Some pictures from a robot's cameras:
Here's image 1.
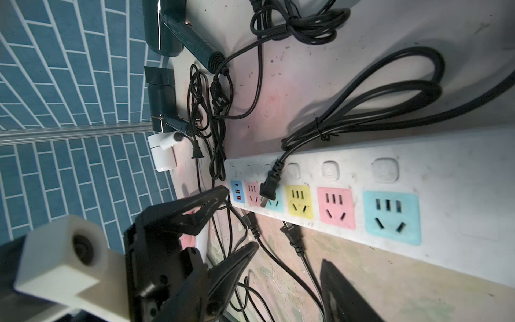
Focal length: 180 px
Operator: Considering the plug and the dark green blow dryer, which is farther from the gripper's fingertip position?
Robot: The dark green blow dryer.
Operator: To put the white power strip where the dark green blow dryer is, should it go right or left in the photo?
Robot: Left.
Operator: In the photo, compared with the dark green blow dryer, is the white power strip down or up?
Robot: Down.
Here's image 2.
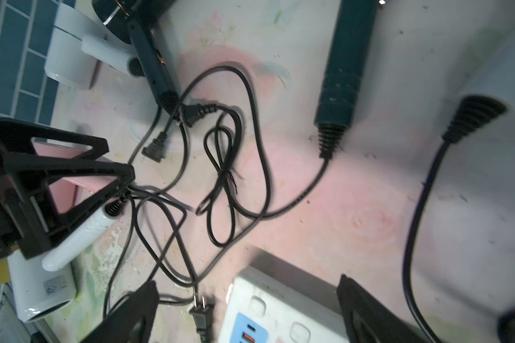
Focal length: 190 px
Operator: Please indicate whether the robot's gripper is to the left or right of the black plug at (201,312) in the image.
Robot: Right.
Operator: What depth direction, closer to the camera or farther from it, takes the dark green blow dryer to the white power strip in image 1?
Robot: Closer.
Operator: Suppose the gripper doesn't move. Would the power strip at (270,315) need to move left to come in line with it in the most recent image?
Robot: Yes.
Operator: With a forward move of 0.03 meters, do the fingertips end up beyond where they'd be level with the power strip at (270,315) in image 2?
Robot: No.
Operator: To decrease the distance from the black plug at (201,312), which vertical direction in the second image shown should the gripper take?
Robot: Down.
